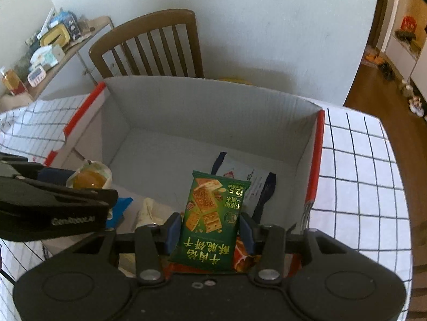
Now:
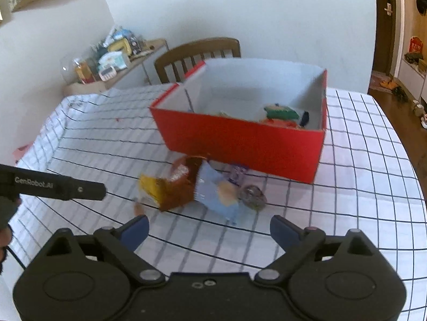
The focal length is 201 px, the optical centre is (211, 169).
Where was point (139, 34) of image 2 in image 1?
[81, 14]
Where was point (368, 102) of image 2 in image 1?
[373, 133]
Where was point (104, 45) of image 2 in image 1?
[38, 37]
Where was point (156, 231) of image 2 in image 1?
out of view
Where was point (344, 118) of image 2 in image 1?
[336, 176]
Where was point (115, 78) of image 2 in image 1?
[45, 80]
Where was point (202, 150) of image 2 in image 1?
hidden
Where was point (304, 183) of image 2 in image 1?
hidden
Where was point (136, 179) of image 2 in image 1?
hidden
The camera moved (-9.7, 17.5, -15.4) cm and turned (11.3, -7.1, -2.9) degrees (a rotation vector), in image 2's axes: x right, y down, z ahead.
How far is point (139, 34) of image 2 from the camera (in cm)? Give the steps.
Same point in image 1: (81, 14)
Lens distortion: too large to triangulate
Depth: about 106.4 cm
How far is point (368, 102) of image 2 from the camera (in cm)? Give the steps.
Same point in image 1: (373, 133)
Lens distortion: too large to triangulate
Depth: about 38.1 cm
